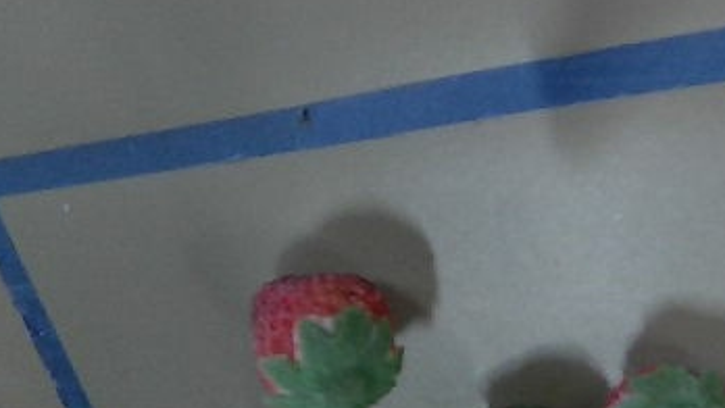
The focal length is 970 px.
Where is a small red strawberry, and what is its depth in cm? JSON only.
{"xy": [330, 359], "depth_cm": 20.4}
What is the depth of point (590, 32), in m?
0.177
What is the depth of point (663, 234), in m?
0.191
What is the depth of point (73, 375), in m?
0.260
